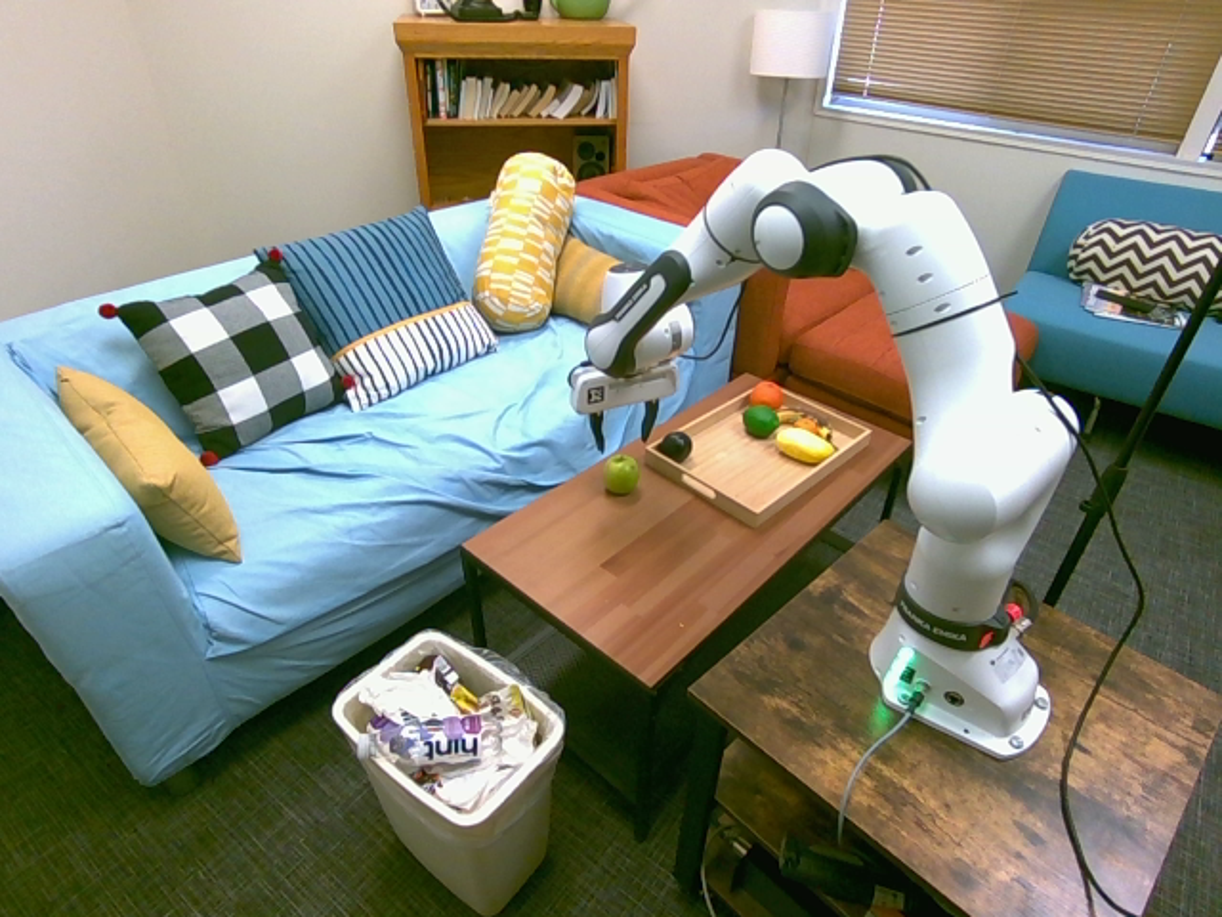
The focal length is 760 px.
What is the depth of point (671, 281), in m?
1.004
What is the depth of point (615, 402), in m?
1.338
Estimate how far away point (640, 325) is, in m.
1.068
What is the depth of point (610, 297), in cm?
121.6
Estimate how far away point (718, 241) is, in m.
0.963
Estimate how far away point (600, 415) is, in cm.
135.0
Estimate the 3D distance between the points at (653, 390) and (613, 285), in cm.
22.9
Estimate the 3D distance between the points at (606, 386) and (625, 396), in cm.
4.4
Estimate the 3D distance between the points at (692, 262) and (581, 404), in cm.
39.1
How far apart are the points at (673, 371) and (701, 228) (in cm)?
39.5
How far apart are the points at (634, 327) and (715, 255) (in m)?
0.161
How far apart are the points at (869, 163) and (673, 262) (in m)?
0.266
